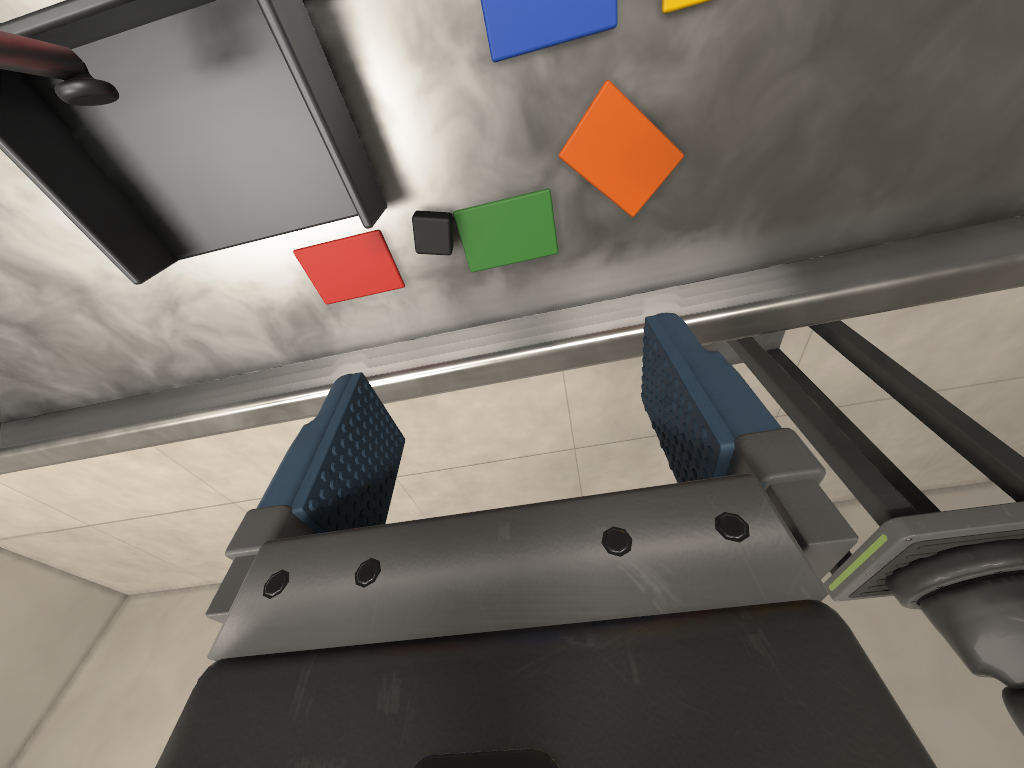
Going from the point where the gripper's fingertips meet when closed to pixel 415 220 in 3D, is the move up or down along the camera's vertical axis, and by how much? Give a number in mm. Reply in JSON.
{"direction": "up", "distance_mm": 143}

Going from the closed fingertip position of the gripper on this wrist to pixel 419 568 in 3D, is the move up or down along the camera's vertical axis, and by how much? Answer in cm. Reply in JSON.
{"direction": "down", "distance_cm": 3.1}

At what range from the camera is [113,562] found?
2.311m

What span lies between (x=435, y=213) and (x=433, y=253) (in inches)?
1.34

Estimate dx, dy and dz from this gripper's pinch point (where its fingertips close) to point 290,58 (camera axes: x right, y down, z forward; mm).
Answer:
(-133, -197, 86)

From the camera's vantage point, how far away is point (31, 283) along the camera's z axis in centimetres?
36.1

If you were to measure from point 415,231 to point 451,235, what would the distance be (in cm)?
3.2

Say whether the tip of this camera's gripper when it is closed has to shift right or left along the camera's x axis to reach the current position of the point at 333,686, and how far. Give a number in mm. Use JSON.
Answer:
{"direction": "left", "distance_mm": 24}

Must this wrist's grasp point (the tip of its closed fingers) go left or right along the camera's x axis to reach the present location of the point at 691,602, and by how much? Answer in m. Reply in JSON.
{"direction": "right", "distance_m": 0.026}

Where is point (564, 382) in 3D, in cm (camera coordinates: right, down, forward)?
(20.6, -0.6, 141.8)

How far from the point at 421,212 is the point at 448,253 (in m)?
0.041

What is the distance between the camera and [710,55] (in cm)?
26.5

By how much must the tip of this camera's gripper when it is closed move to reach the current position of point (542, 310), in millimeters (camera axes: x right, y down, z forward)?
(35, -83, 271)

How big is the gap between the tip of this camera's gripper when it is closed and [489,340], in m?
0.252

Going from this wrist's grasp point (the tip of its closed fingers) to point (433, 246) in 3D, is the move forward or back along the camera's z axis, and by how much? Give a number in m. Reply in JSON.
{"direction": "forward", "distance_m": 0.199}

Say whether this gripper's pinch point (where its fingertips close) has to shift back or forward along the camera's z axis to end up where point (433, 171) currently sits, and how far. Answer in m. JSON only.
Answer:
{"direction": "forward", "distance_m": 0.177}

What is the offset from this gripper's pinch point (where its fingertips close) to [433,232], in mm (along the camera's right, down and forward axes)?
(-69, -136, 191)

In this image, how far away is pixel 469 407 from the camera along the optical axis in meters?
1.491

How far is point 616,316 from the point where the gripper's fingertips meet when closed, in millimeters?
263

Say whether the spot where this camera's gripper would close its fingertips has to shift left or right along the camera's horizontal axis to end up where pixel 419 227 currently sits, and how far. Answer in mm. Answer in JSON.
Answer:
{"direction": "left", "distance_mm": 81}
